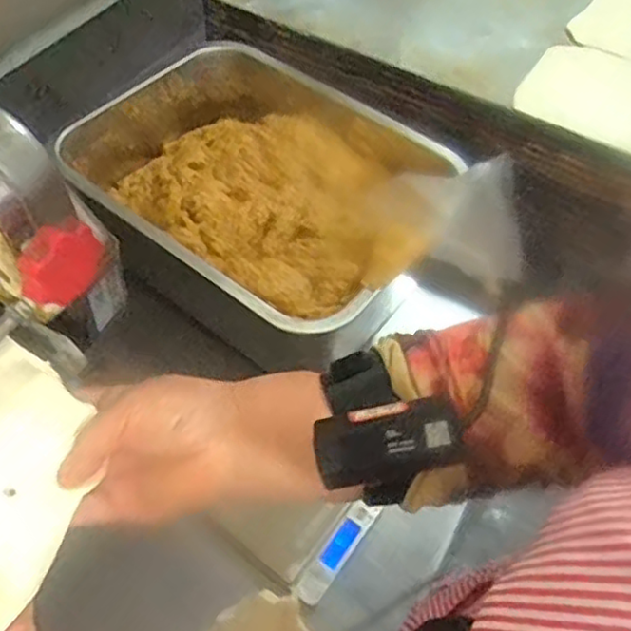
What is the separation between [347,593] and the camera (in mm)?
543

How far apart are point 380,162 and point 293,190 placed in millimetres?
98

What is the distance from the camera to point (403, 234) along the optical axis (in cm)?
55.9

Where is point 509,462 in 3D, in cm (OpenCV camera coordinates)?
(10.2, 7.7, 34.9)

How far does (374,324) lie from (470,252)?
7.65 inches

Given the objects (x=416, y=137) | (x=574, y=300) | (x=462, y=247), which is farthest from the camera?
(x=574, y=300)

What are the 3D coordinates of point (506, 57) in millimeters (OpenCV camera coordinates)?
(235, -316, 790)

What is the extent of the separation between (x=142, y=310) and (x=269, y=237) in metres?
0.18

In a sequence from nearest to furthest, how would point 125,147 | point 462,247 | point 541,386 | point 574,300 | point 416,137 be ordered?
point 541,386 → point 462,247 → point 416,137 → point 125,147 → point 574,300

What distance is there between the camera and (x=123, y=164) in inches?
28.57

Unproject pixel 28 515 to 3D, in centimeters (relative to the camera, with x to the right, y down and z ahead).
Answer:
(-14.9, 10.4, 35.7)

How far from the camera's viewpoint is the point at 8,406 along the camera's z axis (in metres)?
0.38

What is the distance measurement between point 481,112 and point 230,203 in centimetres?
27.3

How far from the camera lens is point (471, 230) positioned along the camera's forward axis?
53.1 cm

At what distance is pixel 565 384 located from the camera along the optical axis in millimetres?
335

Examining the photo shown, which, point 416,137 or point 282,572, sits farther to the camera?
point 416,137

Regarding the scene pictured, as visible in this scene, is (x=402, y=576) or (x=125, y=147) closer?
(x=402, y=576)

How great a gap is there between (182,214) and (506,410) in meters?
0.37

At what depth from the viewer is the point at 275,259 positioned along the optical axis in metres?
0.58

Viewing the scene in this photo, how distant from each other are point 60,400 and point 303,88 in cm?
45.1

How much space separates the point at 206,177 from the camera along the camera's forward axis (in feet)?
2.08

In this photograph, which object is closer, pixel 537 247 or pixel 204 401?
pixel 204 401

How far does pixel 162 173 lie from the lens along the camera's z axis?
661 millimetres
